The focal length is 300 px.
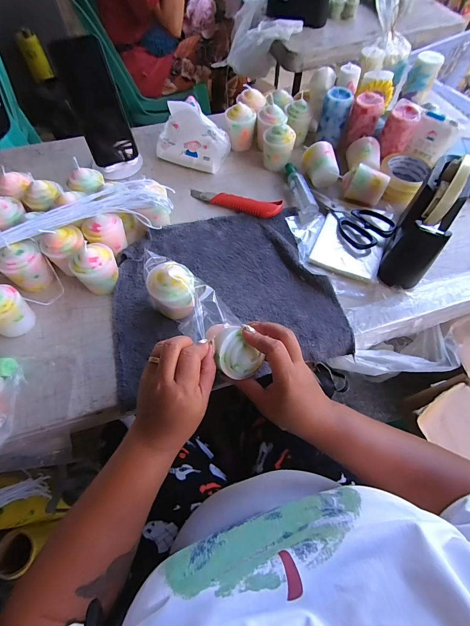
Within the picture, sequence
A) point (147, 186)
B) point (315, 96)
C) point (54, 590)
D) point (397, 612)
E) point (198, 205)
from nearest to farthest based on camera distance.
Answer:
point (397, 612)
point (54, 590)
point (147, 186)
point (198, 205)
point (315, 96)

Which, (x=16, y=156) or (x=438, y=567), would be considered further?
(x=16, y=156)

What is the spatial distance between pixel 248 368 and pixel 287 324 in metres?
0.123

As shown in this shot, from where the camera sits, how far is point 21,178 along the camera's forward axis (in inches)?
19.10

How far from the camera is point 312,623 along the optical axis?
18.0cm

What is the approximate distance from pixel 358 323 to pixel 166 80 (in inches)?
50.72

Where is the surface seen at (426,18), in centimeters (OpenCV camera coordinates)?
(56.5, -86.9, 92.3)

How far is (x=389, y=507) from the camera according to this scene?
0.774 ft

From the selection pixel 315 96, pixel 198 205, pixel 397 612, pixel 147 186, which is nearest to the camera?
pixel 397 612

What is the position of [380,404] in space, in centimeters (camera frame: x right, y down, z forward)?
(52.8, 33.3, 109.0)

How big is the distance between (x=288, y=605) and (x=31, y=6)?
2.224 meters

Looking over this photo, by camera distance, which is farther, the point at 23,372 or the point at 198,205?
the point at 198,205

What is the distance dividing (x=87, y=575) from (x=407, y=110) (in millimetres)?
782

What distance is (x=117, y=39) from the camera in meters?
1.082

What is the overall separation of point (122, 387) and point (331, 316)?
294 millimetres

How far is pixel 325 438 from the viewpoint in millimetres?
323

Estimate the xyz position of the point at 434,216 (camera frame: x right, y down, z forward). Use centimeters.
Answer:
(27.0, -13.1, 41.5)

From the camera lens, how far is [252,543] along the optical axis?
230 mm

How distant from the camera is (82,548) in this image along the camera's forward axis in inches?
10.41

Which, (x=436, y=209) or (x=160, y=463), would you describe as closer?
(x=160, y=463)

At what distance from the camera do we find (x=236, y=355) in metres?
0.320

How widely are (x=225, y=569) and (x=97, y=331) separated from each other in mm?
321

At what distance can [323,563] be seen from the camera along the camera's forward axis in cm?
20.0
